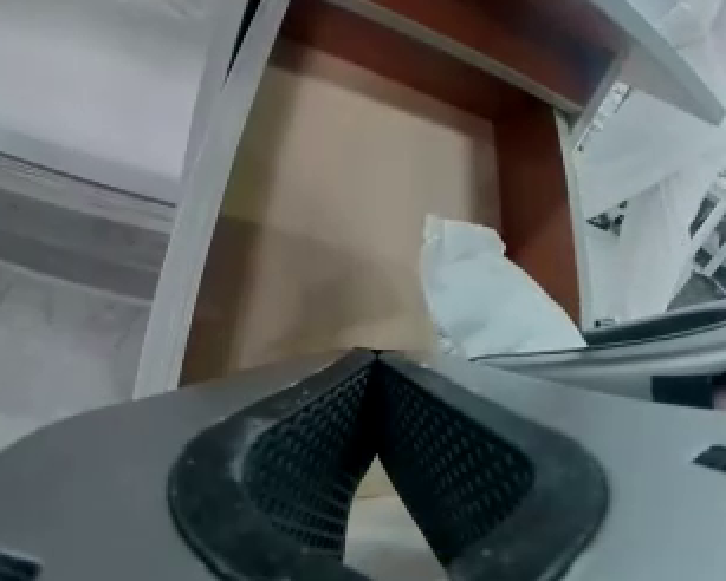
Input: Which is farther out, the point at [497, 412] or the point at [561, 166]?
Output: It would be the point at [561, 166].
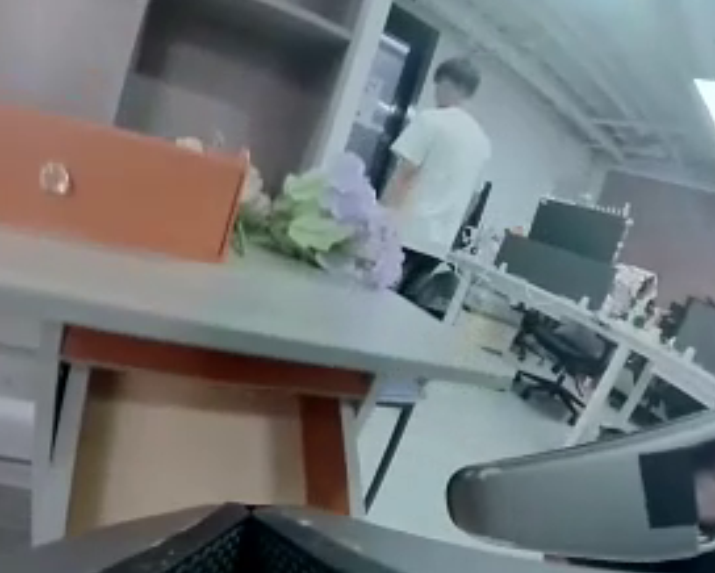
Input: Which is farther out, the point at [151, 356] or the point at [529, 390]?
Output: It would be the point at [529, 390].
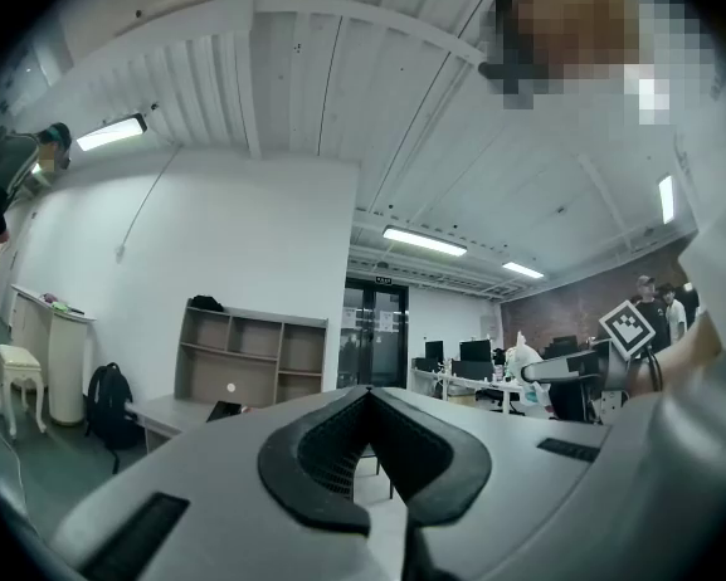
Input: Which is farther out, the point at [498, 147] or the point at [414, 382]?
Output: It would be the point at [414, 382].
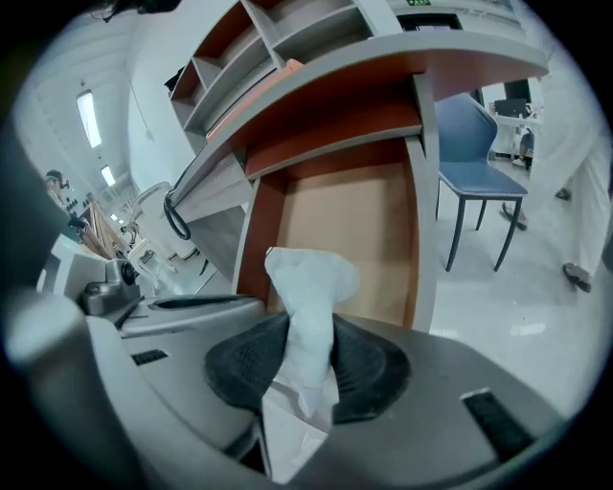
Input: Which is farther out, the point at [249, 261] or the point at [296, 185]?
Output: It would be the point at [296, 185].
